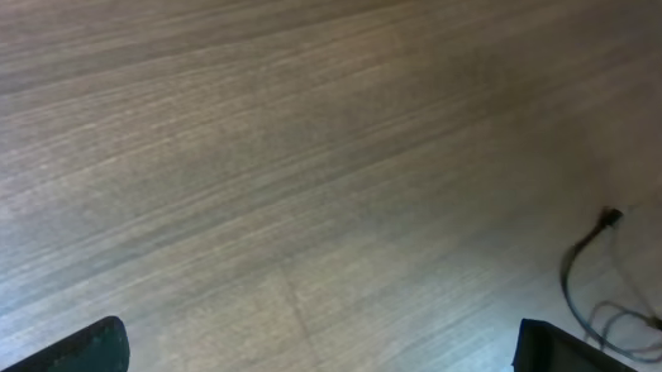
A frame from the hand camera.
1. Please report the distance between the lens and the spot at column 0, row 98.
A. 105.4 centimetres
B. 25.9 centimetres
C. 12.9 centimetres
D. 52.3 centimetres
B
2. what depth is the spot at column 125, row 149 at
A. 27.6 centimetres
B. 47.8 centimetres
A
3. Depth of the spot at column 462, row 51 from the viewer?
A. 74.3 centimetres
B. 154.0 centimetres
C. 35.8 centimetres
D. 17.3 centimetres
C
